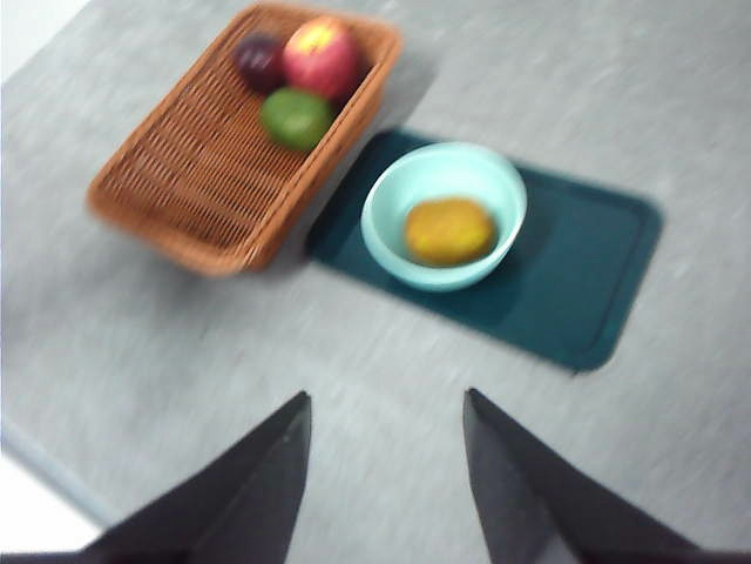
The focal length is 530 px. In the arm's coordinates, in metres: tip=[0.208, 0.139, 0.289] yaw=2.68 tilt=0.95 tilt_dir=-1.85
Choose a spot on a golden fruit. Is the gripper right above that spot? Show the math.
Golden fruit: at (448, 230)
Where the gripper would land: (483, 539)
Gap right in the picture ≈ -0.001 m
Gap up in the picture ≈ 0.203 m
Picture right, in the arm's axes = (cos(yaw), sin(yaw)) = (cos(2.68), sin(2.68)) = (-0.895, 0.445)
Picture up, in the arm's axes = (-sin(yaw), cos(yaw)) = (-0.445, -0.895)
Move = gap right × picture right + gap up × picture up = -0.001 × (-0.895, 0.445) + 0.203 × (-0.445, -0.895) = (-0.089, -0.182) m
Goal = tip + move = (0.208, 0.139) + (-0.089, -0.182) = (0.119, -0.043) m
Length of the move = √((-0.089)² + (-0.182)²) = 0.203 m
Lined up (within 0.02 m)? 0.203 ≥ 0.02, so no
